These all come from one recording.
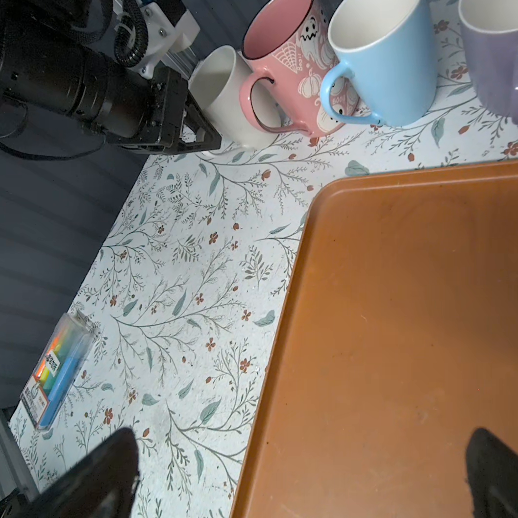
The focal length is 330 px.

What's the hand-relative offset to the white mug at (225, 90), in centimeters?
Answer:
Left 8 cm; up 8 cm; forward 34 cm.
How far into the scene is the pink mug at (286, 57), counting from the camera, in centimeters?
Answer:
31 cm.
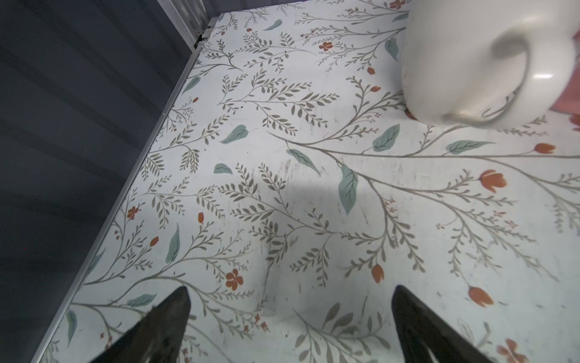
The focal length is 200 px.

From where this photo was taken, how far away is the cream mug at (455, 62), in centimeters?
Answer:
11 cm.
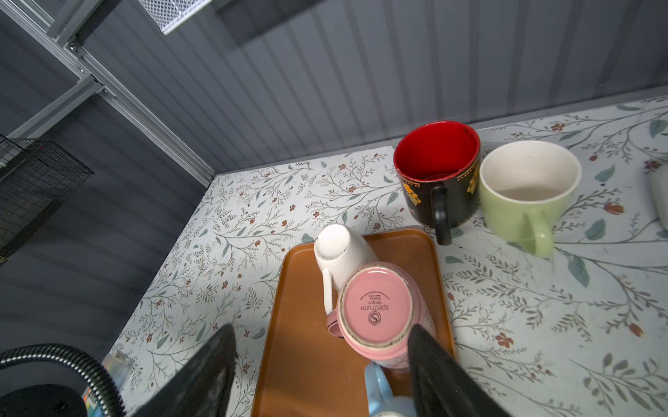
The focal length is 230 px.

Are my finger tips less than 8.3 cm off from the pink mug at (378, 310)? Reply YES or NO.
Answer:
NO.
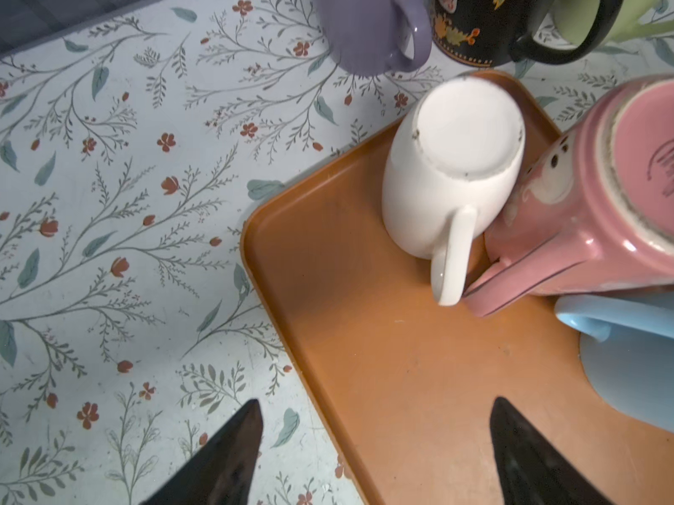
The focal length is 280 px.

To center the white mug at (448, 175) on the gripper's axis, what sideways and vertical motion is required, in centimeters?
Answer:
Right 4 cm; up 6 cm.
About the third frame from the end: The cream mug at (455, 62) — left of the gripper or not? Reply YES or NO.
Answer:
NO.
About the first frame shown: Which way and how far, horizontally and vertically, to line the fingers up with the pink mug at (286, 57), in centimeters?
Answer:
Left 1 cm; up 11 cm.
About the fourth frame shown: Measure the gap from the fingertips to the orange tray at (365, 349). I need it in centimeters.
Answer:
12 cm.
